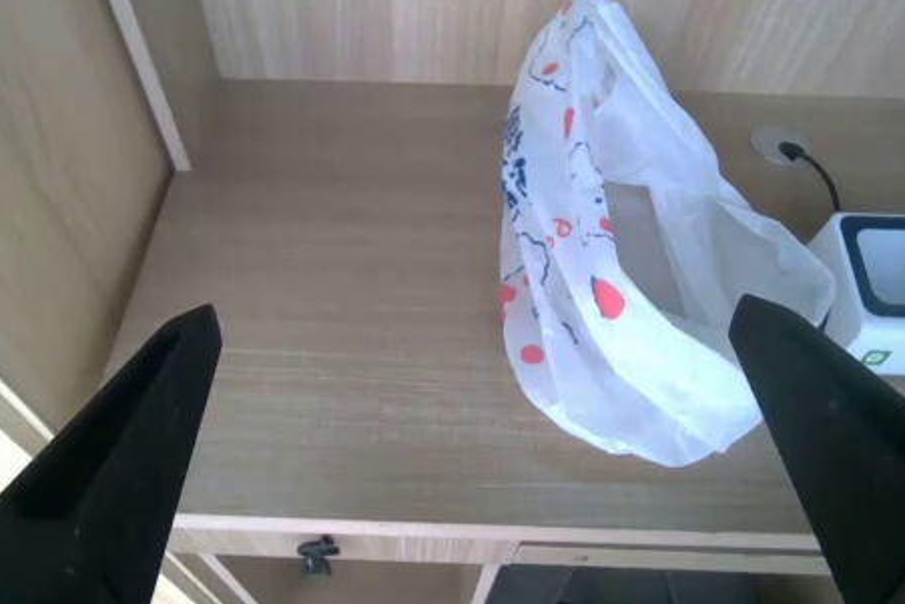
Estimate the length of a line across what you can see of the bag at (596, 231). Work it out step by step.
Actual span ≈ 27.9 cm
Opposite edges: (507, 118), (751, 426)
Span in pixels = √((751 - 507)² + (426 - 118)²) = 393 px
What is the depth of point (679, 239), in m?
0.54
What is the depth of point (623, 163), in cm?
55.6
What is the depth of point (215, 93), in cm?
64.8
